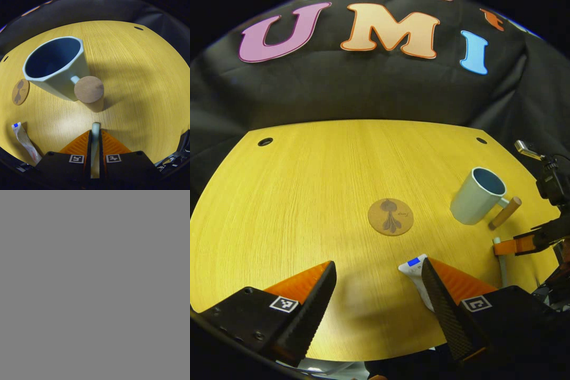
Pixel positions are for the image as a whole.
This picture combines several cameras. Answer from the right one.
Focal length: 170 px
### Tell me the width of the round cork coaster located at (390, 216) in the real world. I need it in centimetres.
7.3cm

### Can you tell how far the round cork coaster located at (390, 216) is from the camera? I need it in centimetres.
26.2cm

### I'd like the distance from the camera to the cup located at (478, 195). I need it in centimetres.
21.5cm

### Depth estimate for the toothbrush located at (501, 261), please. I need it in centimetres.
20.3cm

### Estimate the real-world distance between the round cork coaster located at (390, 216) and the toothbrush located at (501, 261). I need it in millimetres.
212mm

